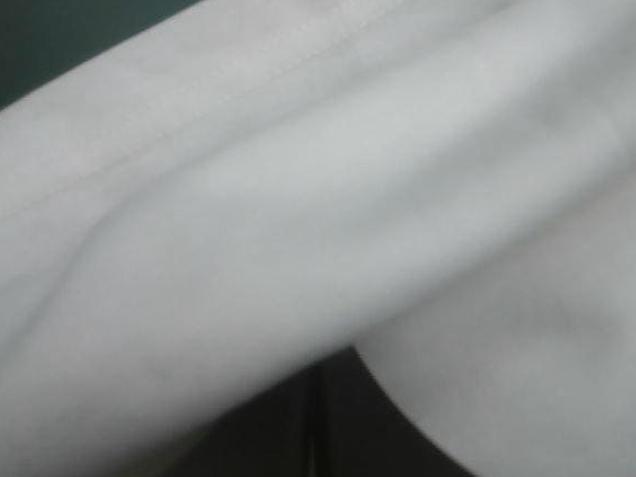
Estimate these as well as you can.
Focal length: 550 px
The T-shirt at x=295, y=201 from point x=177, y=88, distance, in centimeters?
Roughly 4.3 cm.
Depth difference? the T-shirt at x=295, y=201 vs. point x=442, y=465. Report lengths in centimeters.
Roughly 4.5 cm.
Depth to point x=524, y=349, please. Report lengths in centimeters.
Roughly 13.5 cm.
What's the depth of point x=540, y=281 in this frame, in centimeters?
Roughly 13.8 cm.
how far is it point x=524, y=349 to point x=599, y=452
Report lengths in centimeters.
Roughly 2.8 cm.
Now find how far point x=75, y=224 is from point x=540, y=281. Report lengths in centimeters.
Roughly 11.1 cm.
